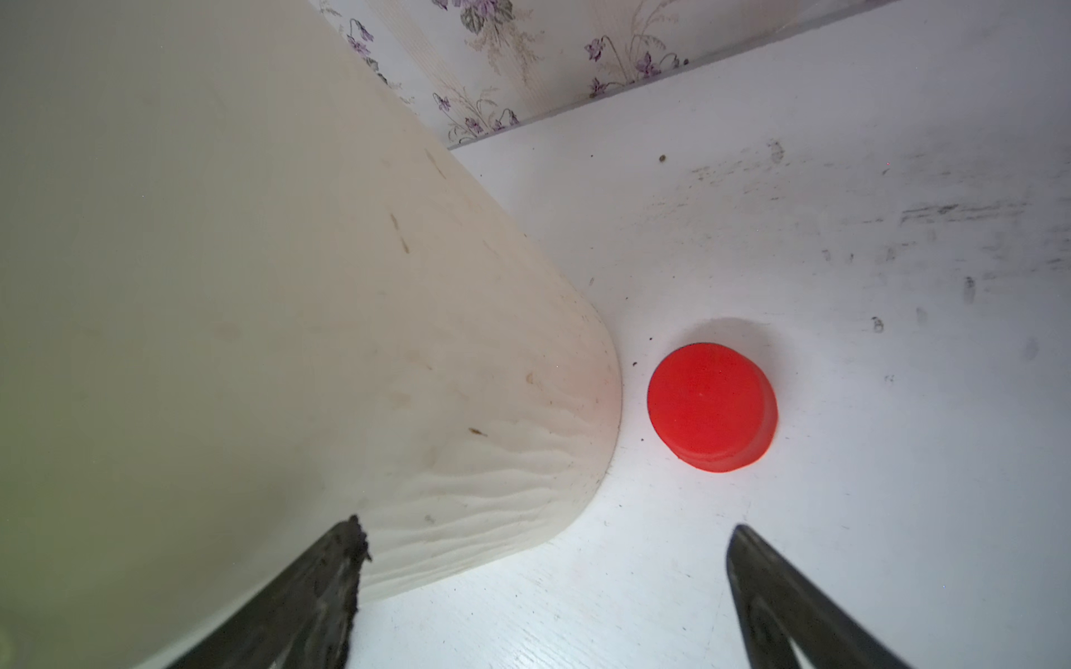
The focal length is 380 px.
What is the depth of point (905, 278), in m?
0.205
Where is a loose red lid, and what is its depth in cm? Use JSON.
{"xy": [711, 406], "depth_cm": 21.1}
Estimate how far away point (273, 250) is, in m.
0.083
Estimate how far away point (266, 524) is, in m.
0.089
